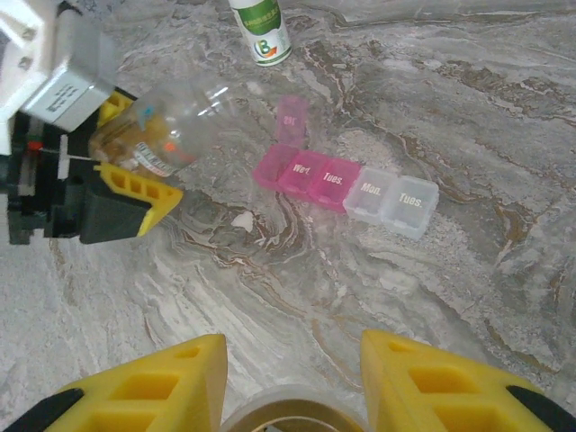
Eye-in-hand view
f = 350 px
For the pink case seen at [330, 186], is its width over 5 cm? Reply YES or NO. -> NO
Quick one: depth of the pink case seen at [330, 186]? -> 26.4 cm
